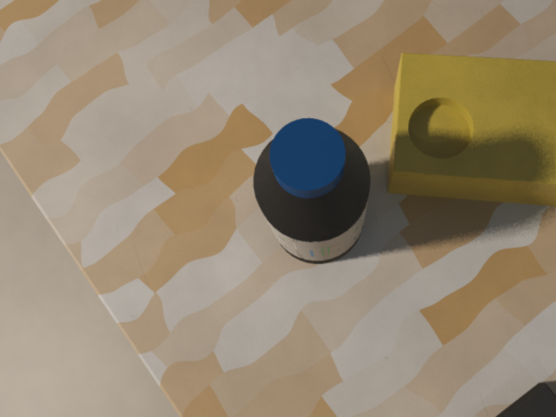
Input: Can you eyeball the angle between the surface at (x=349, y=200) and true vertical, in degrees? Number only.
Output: 28
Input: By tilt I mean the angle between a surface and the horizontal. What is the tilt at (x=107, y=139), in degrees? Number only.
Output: 0
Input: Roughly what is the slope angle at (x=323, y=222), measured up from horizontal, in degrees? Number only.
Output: 62
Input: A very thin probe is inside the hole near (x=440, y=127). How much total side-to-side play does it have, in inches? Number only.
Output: 1.3
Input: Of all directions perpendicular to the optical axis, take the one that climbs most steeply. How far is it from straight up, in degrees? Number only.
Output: 76
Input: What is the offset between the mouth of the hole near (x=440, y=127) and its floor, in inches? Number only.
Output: 0.4
